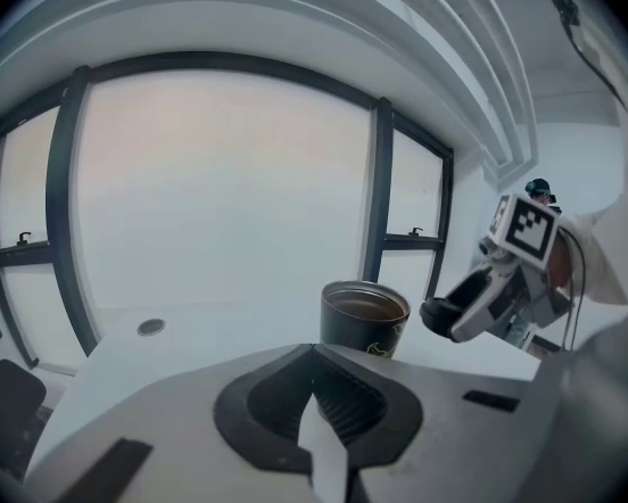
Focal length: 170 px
point (x=229, y=179) z distance from camera	70 centimetres
range point (x=265, y=159) to point (x=336, y=217)	48 centimetres
d(point (x=229, y=179), point (x=459, y=192))	184 centimetres
distance from point (x=294, y=272) to point (x=228, y=120)	83 centimetres
